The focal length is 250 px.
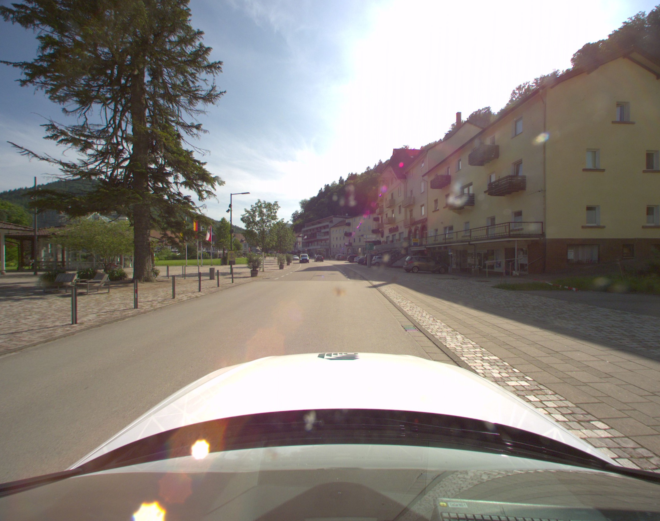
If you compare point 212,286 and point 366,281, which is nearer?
point 212,286

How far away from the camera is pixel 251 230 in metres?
25.4

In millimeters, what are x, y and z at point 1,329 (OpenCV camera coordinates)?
(-7372, 1536, 5459)

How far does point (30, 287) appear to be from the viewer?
1145 cm

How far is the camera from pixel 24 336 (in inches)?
199

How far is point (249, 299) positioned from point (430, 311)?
6.28 meters

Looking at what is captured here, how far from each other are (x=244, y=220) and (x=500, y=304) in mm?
21978

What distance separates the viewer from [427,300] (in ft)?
29.0

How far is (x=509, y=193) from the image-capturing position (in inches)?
761

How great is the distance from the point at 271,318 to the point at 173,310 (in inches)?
144

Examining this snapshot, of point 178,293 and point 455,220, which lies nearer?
point 178,293

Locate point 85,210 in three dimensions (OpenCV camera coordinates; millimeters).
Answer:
(-12023, -2336, 11925)

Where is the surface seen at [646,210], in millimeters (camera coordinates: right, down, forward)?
(21108, -3239, 16694)

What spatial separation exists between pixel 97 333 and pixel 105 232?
20134 millimetres

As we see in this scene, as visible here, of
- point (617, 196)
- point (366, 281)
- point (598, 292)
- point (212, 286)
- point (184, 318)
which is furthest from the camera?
point (617, 196)

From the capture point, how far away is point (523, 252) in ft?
59.1

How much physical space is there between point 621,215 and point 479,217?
8.63 metres

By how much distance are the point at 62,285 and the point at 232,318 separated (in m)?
9.08

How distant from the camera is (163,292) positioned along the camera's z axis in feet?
35.7

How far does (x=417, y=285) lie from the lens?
510 inches

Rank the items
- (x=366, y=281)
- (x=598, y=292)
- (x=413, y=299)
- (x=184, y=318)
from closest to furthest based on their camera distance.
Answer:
(x=184, y=318) → (x=413, y=299) → (x=598, y=292) → (x=366, y=281)

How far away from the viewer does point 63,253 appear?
925 inches

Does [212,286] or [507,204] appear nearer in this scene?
[212,286]
